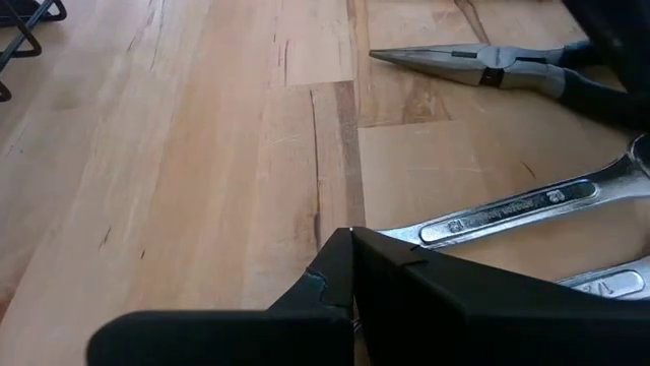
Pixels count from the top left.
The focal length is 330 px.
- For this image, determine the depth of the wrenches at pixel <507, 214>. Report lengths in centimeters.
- approximately 9.2 cm
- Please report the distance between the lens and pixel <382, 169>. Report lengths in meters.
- approximately 0.108 m
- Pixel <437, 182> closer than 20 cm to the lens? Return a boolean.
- true
